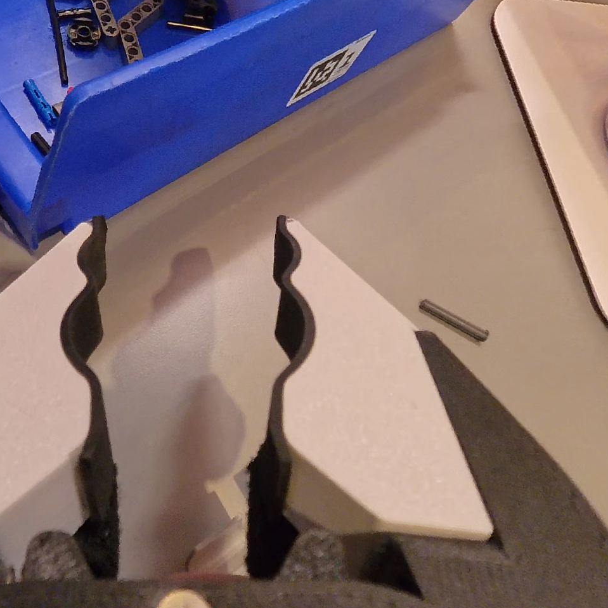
(1) Work out how far point (298, 315) is from the camera's viewpoint. Give it in inches. Answer in JSON.
Solution: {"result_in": 4.0}
(2) Work out how far point (57, 198) is from the camera's viewpoint. Give it in inches. Answer in JSON.
Solution: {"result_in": 5.6}
(3) Work out how far point (560, 335) is from the camera's viewpoint. Give it in inches. Answer in JSON.
Solution: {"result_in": 10.8}
(4) Work out how far point (470, 163) is from the camera's viewpoint. Give it in inches. Answer in JSON.
Solution: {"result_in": 11.4}
(5) Work out how far point (227, 490) is from the camera's viewpoint. Give it in inches. Answer in JSON.
Solution: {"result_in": 7.5}
